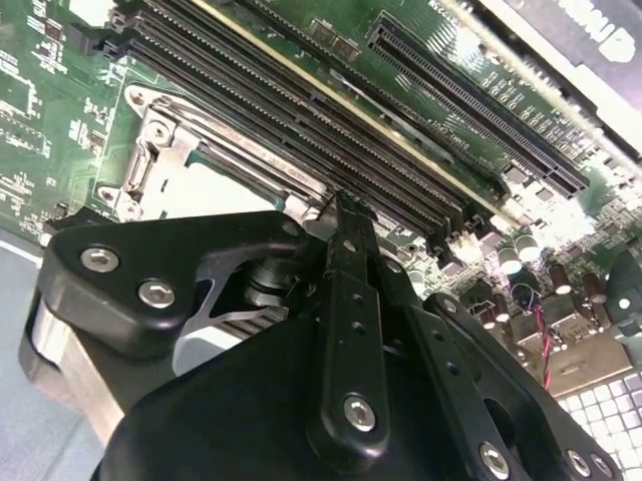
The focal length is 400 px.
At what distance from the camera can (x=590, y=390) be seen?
6.43 inches

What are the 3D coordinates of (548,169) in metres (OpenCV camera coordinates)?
(0.076, -0.023, 0.131)

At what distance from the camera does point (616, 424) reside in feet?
0.490

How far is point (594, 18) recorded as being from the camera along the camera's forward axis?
0.053 m

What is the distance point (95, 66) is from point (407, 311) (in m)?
0.136

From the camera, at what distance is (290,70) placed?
0.427 ft

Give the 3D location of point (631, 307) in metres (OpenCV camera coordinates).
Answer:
(0.126, 0.028, 0.158)

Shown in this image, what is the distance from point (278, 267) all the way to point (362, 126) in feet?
0.203

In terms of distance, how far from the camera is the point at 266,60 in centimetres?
12.9

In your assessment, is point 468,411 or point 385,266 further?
point 385,266

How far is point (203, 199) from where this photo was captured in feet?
0.540

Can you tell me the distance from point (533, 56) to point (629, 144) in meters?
0.023

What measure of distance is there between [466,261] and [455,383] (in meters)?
0.082

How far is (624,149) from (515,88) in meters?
0.070

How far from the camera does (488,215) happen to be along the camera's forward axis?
0.481ft

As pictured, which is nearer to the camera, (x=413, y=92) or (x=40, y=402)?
(x=413, y=92)

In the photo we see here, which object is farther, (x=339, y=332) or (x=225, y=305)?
(x=225, y=305)

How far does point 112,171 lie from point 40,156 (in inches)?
1.29

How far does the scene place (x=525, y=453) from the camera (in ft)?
0.272

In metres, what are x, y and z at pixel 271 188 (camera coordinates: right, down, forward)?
(-0.019, -0.020, 0.160)

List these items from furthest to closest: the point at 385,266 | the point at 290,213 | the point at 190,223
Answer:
the point at 290,213 → the point at 385,266 → the point at 190,223

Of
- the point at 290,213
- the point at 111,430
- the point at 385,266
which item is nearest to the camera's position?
the point at 111,430

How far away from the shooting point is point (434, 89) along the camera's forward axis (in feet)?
0.395
